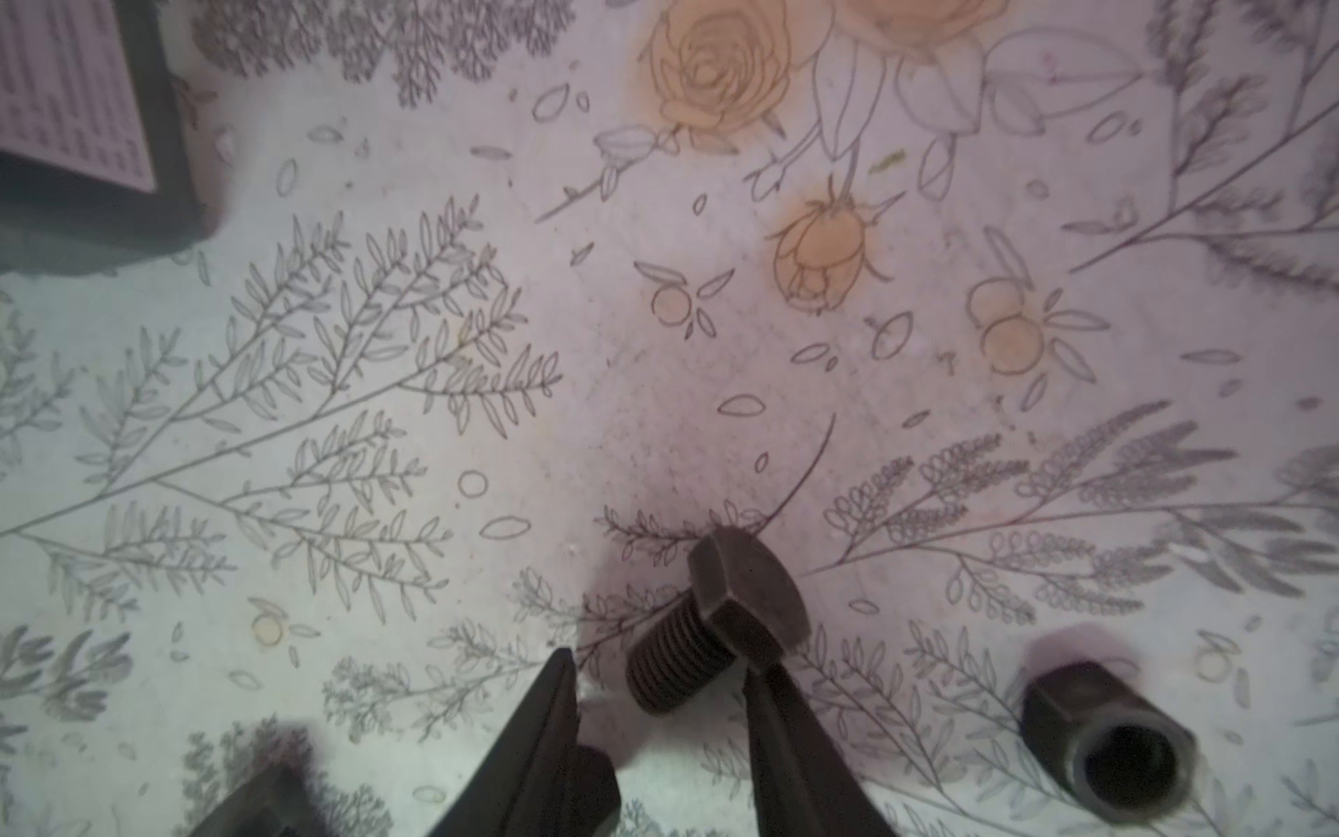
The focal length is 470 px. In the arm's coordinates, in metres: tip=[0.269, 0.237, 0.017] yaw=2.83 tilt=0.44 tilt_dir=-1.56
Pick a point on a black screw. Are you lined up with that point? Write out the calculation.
Black screw: pixel (713, 623)
Where the gripper would land: (656, 674)
Offset right in the picture: about 0.011 m
Offset up in the picture: about 0.015 m
Picture right, in the arm's axes = (cos(yaw), sin(yaw)) = (cos(2.83), sin(2.83)) = (-0.952, 0.307)
Picture up, in the arm's axes = (-sin(yaw), cos(yaw)) = (-0.307, -0.952)
Move = offset right * picture right + offset up * picture up = 0.011 * (-0.952, 0.307) + 0.015 * (-0.307, -0.952) = (-0.015, -0.011) m
Target = tip + move = (0.269, 0.237) + (-0.015, -0.011) = (0.254, 0.226) m
Distance to move = sqrt((-0.015)^2 + (-0.011)^2) = 0.019 m
Lined up (within 0.02 m)? 0.019 < 0.02, so yes
